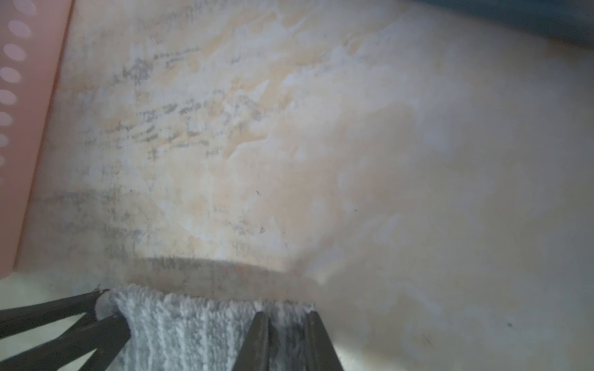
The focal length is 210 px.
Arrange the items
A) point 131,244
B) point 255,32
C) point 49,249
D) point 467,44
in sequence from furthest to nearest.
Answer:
point 49,249 > point 131,244 > point 255,32 > point 467,44

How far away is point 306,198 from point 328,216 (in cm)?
1.4

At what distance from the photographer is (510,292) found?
0.264ft

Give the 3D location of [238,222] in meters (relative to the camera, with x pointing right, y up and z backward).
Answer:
(-0.031, -0.015, -0.116)

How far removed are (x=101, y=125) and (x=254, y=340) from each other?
0.567ft

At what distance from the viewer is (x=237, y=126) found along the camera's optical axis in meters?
0.115

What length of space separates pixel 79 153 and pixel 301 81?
0.174 m

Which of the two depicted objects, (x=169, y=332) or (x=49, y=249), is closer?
(x=169, y=332)

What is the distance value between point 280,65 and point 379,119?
5.7 cm

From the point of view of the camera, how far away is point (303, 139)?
0.341 feet

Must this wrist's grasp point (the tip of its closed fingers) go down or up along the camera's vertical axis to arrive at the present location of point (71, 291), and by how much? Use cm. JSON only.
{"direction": "down", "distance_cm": 2.0}

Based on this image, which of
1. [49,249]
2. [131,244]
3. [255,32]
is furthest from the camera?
[49,249]

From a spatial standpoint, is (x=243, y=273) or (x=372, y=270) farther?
(x=243, y=273)

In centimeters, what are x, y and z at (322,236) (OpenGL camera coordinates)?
(1.4, -1.9, -10.2)

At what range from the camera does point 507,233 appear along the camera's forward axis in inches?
3.16

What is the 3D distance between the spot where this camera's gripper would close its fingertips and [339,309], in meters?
0.022

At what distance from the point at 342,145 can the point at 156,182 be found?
118 mm

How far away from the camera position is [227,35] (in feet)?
0.381

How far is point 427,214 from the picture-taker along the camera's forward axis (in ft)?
0.290

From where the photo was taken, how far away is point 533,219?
7.8 centimetres

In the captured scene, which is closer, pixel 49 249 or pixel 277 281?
pixel 277 281

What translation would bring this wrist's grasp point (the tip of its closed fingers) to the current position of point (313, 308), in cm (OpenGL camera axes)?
(0.9, -0.2, -0.6)

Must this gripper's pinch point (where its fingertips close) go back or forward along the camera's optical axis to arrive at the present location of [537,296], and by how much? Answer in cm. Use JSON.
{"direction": "back", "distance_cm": 1.7}

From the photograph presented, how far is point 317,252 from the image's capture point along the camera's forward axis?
0.103 m

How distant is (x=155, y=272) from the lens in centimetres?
13.5

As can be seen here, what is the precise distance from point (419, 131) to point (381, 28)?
46mm

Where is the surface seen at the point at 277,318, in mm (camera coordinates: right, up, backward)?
(-8, -53, -95)
